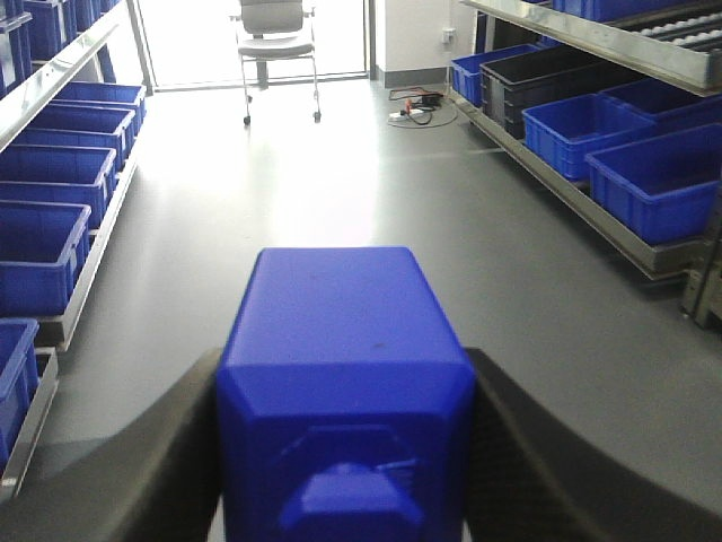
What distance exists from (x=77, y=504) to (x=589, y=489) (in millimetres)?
62

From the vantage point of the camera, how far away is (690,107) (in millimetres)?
1975

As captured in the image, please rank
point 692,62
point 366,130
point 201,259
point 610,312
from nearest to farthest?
point 692,62
point 610,312
point 201,259
point 366,130

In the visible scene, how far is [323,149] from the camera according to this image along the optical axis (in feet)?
9.955

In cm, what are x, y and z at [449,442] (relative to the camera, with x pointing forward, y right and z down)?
(9.3, 1.7, 3.2)

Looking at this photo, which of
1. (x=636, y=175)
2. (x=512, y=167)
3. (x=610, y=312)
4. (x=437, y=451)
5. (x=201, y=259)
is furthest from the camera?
(x=512, y=167)

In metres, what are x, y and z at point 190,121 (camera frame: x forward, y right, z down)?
(3.577, -1.012, -0.802)

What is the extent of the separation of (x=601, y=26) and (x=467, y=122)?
1.542 meters

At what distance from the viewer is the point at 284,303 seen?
117 mm

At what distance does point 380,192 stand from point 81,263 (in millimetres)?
1316

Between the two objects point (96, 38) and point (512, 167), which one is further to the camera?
point (512, 167)

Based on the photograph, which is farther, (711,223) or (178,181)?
(178,181)

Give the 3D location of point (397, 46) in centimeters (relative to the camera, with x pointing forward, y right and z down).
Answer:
(394.4, 35.0, -141.1)

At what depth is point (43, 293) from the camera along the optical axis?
1.431 meters

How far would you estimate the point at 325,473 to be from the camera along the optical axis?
0.088 meters

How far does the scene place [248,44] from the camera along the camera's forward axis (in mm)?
3505

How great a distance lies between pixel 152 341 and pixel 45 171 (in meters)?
0.859

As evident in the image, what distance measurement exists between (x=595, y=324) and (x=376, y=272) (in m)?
1.708

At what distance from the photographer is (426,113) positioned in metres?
3.459

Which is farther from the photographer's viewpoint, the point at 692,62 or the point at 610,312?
the point at 610,312

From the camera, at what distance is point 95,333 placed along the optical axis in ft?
5.713

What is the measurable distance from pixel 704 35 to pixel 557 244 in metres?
0.813

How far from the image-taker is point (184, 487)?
0.275 ft
